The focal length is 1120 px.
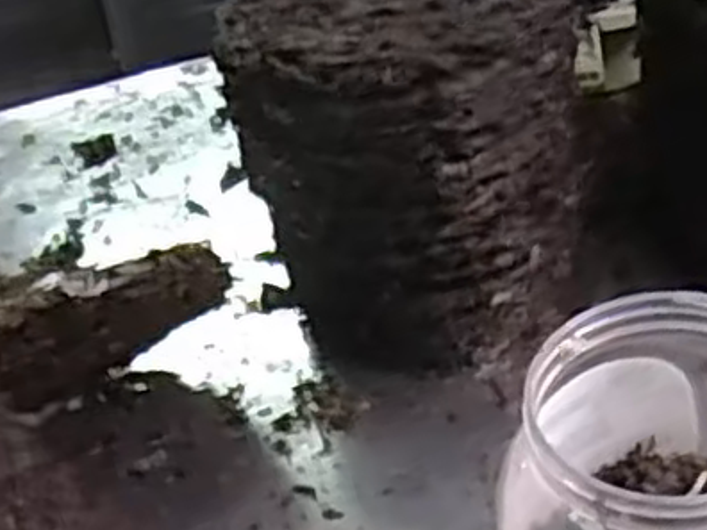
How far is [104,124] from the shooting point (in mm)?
1069

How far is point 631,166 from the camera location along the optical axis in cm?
85.6

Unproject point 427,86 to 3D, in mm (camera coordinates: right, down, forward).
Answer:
(41, -91, 595)

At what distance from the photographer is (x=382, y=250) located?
2.194ft

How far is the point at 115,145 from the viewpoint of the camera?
103.2 cm

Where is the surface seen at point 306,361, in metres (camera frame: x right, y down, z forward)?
(-0.030, 0.067, 0.781)

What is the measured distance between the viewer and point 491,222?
68.1 centimetres

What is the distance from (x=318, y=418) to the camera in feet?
2.38

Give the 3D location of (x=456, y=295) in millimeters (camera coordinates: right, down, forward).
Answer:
(64, 19, 679)

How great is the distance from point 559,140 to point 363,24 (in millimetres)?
136

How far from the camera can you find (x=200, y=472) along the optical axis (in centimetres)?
72.1

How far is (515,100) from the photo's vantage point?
2.052ft

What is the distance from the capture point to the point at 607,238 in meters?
0.79
